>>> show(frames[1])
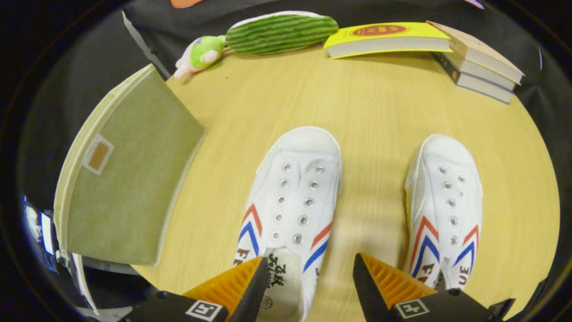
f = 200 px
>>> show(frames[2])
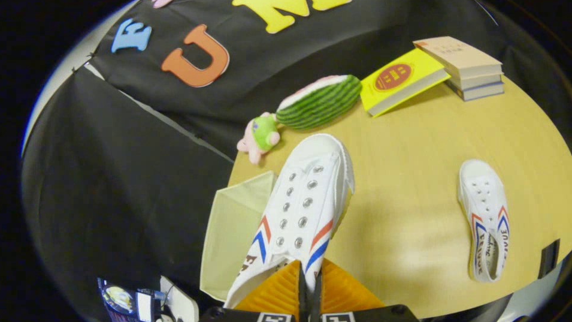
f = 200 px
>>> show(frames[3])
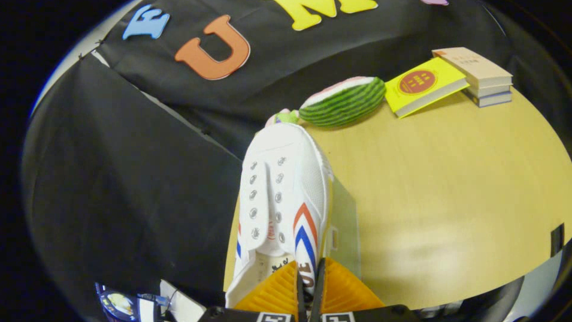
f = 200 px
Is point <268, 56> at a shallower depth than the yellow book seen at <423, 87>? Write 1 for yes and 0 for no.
0
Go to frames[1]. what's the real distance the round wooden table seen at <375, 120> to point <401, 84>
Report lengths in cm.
13.0
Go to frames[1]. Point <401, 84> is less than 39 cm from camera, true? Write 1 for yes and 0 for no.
1
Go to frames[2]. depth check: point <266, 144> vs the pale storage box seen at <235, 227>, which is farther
point <266, 144>
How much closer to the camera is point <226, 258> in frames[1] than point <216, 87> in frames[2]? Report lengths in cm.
65.2
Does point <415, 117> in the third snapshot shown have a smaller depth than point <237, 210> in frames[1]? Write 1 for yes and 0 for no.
0
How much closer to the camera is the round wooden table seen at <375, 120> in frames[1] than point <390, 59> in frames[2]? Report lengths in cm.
35.4
